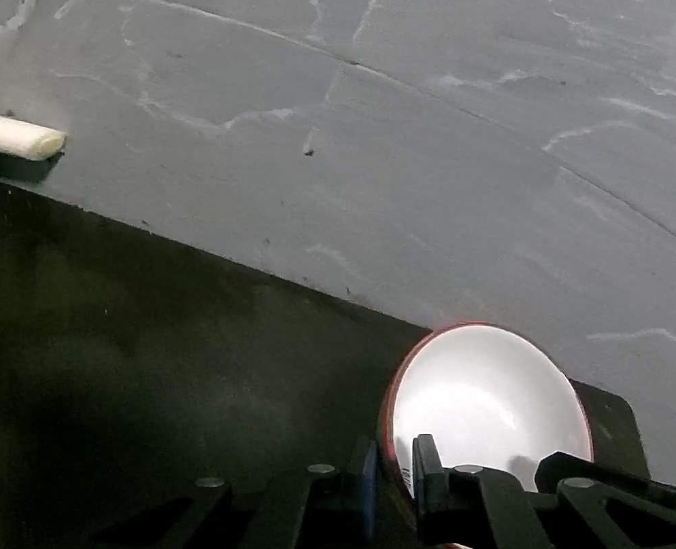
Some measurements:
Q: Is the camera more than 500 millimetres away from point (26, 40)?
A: No.
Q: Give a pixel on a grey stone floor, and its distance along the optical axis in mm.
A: (526, 95), 231 millimetres
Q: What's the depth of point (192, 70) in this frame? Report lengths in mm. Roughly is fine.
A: 240
